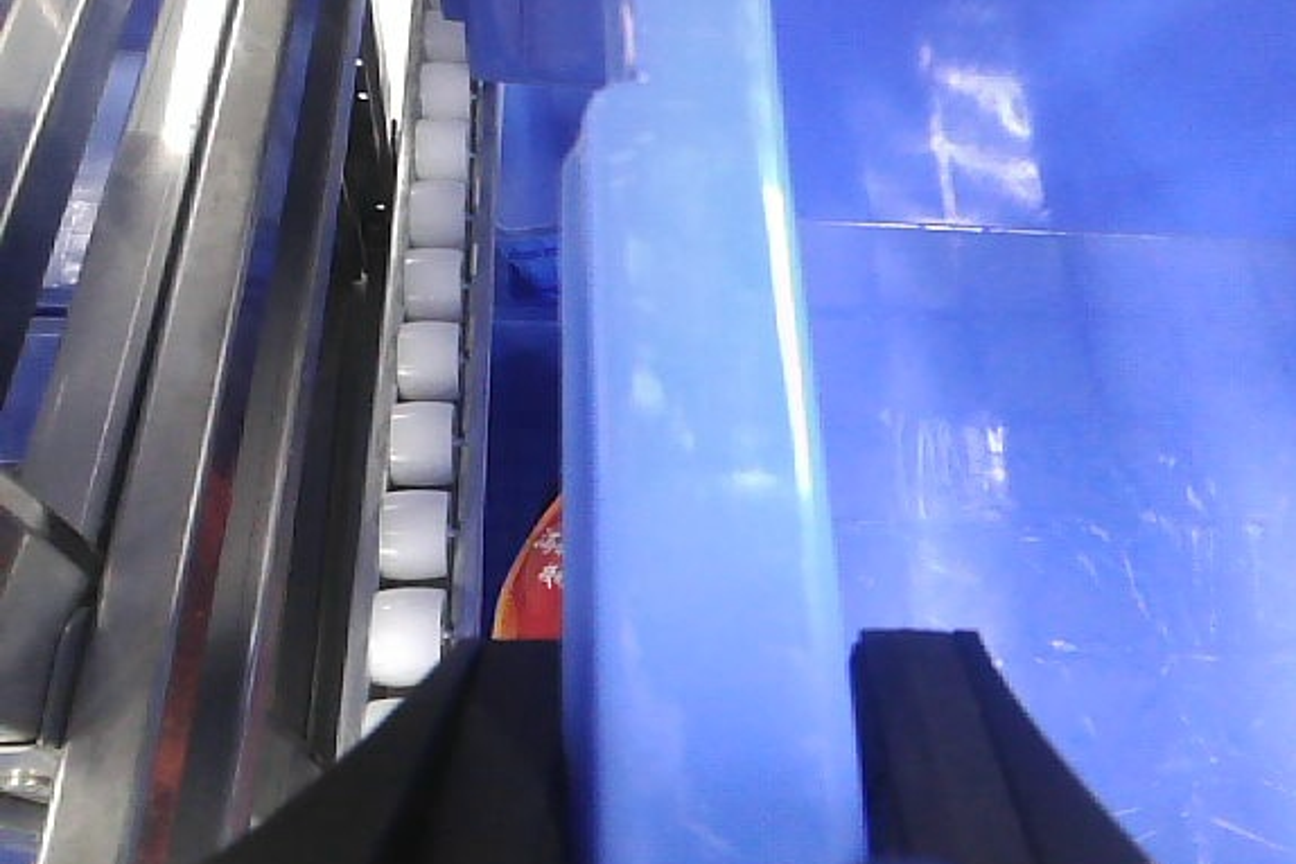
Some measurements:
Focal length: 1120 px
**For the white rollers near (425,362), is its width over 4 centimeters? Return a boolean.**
false

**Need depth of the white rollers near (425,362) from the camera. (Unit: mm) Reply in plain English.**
Relative to the camera, the white rollers near (425,362) sits at a depth of 409 millimeters.

